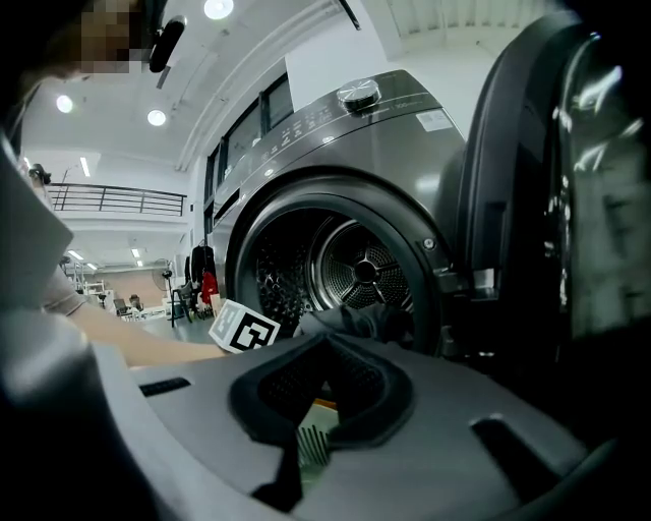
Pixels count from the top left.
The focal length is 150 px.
Q: closest to cam between the spot at pixel x=192, y=257 and the spot at pixel x=376, y=166? Return JSON.
A: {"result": "spot at pixel x=376, y=166"}
Q: How far are the spot at pixel x=208, y=308 and the spot at pixel x=185, y=306 from each other? Measure in mm. Return JSON.
A: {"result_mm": 605}
Q: How far off is the spot at pixel x=335, y=278 from whoever took this picture? Measure in mm. Return JSON.
A: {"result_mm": 731}
Q: Tell me the distance from the viewpoint to the spot at pixel x=208, y=308. Measure in mm. Return JSON.
A: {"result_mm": 2369}
Q: Distance from camera to the spot at pixel x=247, y=198: does it exceed 100 mm? Return JSON.
A: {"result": true}
Q: How long would a straight line from the spot at pixel x=247, y=198 to the spot at pixel x=459, y=278 be? Measure in mm. Return JSON.
A: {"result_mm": 349}
Q: does the spot at pixel x=459, y=278 sit closer to the lens than the spot at pixel x=185, y=306 does
Return JSON.
A: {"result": true}
Q: The spot at pixel x=376, y=166 to the spot at pixel x=192, y=257, how far? Measure in mm. Return JSON.
A: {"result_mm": 3392}
